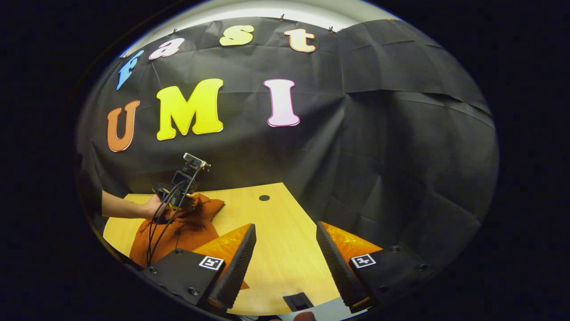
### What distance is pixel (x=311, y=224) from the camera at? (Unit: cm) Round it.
48 cm.

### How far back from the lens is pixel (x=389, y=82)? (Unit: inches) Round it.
18 in.

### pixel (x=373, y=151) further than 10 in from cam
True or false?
True.

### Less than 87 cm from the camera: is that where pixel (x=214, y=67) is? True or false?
True.

